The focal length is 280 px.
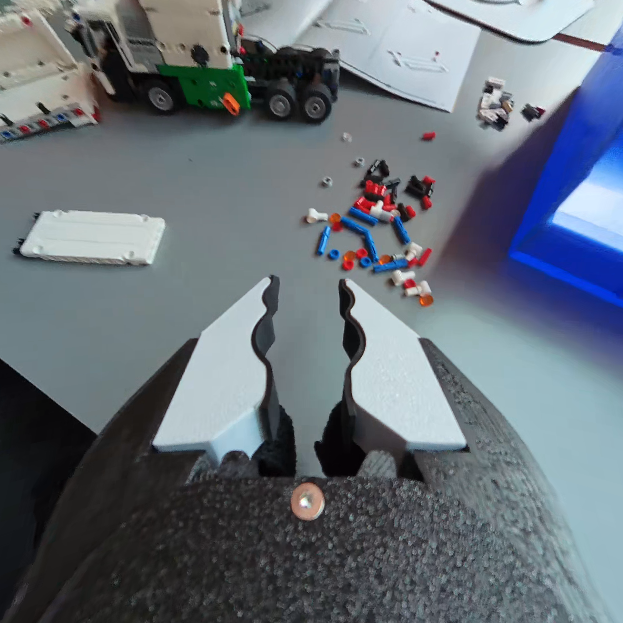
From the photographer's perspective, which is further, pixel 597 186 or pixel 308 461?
pixel 597 186

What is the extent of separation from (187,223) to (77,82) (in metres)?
0.194

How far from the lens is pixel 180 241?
20.8 cm

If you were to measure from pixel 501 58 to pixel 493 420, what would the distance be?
435 millimetres

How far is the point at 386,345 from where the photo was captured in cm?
9.0

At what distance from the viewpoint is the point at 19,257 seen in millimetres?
200

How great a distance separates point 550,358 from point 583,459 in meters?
0.056

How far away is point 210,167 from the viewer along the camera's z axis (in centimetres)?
24.0

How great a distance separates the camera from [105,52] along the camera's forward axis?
0.231 m

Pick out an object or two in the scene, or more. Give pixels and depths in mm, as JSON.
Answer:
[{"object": "panel", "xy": [92, 237], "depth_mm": 200}, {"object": "open booklet", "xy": [393, 40], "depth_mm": 304}, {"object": "blue bin", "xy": [590, 193], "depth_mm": 230}]

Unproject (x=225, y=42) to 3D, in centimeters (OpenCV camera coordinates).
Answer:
(-6.6, -20.6, 21.2)

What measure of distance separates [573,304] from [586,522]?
129 mm

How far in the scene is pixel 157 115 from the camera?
26.6cm

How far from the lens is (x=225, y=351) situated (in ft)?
0.290

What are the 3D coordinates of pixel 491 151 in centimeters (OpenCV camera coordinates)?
(16.4, -14.6, 25.3)

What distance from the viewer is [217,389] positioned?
7.6cm

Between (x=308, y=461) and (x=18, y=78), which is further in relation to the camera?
(x=18, y=78)

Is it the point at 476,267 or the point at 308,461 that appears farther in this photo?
the point at 476,267
